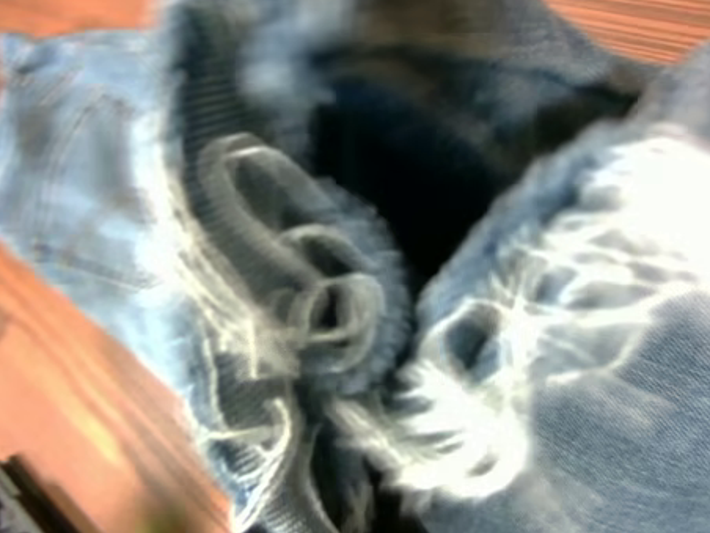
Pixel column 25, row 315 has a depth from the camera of 460 millimetres.
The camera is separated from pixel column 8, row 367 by 476 millimetres.
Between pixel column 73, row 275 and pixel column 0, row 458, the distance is 254 millimetres.
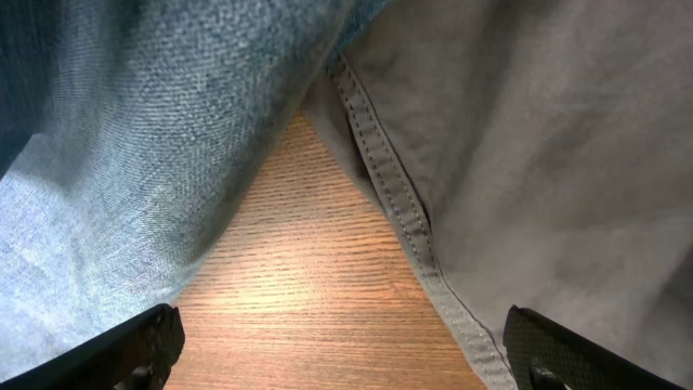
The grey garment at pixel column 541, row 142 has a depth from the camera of 103 millimetres.
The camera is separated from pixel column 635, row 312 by 118 millimetres.
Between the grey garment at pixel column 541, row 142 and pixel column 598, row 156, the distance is 17 millimetres.
